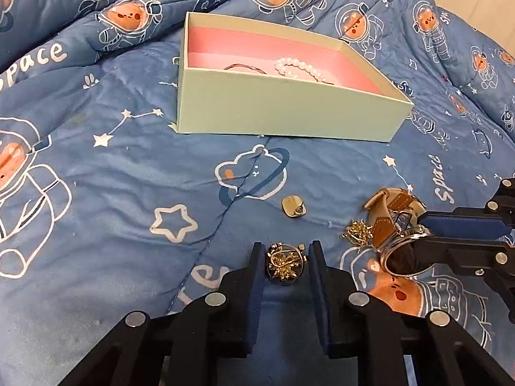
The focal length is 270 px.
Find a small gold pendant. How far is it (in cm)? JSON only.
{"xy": [357, 232], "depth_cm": 15.2}
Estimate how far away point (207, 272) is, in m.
0.110
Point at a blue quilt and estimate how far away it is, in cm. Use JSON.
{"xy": [80, 212], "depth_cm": 9.7}
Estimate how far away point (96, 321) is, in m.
0.071
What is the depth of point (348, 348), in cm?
6.6
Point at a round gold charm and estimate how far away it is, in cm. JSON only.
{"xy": [292, 204], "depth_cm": 15.6}
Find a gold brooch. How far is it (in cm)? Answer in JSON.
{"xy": [285, 259], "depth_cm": 12.1}
